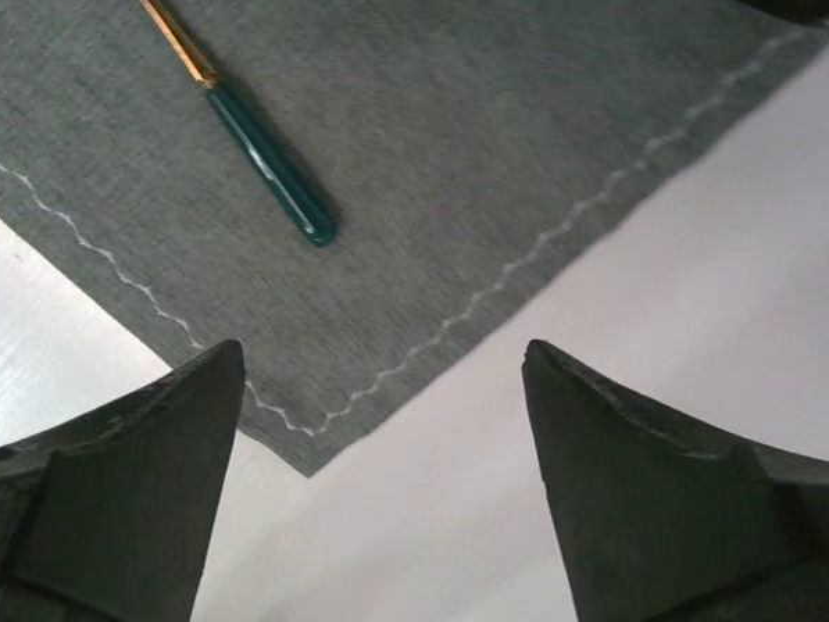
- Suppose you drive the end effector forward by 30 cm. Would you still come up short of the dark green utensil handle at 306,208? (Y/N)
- N
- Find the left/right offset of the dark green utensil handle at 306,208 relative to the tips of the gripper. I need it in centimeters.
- left: 3.5 cm
